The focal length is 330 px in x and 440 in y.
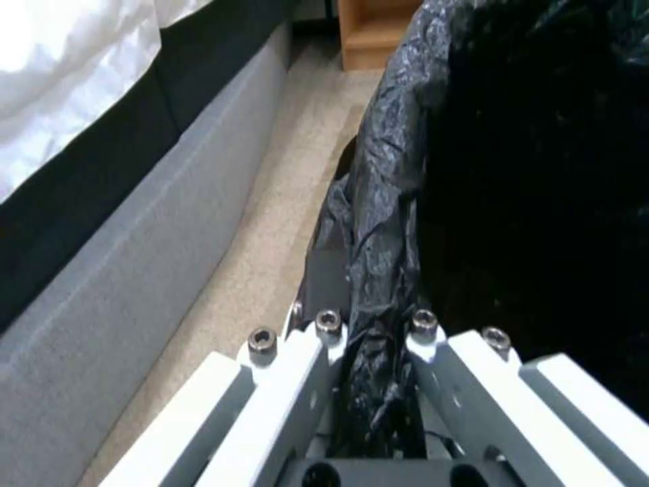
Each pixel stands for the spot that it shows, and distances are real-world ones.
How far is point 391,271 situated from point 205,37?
0.607 metres

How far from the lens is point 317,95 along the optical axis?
1.032 meters

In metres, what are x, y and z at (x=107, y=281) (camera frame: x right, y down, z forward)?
(-0.275, 0.038, 0.414)

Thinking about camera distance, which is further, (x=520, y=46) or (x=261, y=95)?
(x=261, y=95)

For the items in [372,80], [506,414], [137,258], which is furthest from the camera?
[372,80]

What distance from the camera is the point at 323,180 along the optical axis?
29.73 inches

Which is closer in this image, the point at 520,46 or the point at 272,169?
the point at 520,46

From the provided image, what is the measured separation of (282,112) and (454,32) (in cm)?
90.9

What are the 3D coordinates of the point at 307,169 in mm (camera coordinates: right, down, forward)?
(-40, -130, 792)

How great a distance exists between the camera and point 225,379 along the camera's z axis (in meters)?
0.076

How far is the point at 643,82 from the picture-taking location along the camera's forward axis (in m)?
0.147

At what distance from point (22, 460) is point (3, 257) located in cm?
16.5

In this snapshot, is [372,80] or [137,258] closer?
[137,258]

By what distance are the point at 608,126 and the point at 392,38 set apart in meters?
0.978

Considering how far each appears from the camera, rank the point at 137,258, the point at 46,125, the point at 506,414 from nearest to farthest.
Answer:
the point at 506,414
the point at 46,125
the point at 137,258

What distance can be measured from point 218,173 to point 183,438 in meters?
0.587

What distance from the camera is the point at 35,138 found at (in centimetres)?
31.1

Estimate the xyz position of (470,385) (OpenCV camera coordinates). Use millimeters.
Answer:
(33, 25, 75)

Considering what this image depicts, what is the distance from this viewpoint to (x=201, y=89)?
597mm

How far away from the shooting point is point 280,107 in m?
1.022

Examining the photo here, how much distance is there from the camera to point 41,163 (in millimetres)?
323

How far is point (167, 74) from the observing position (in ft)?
1.674

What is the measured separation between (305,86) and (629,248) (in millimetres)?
1022
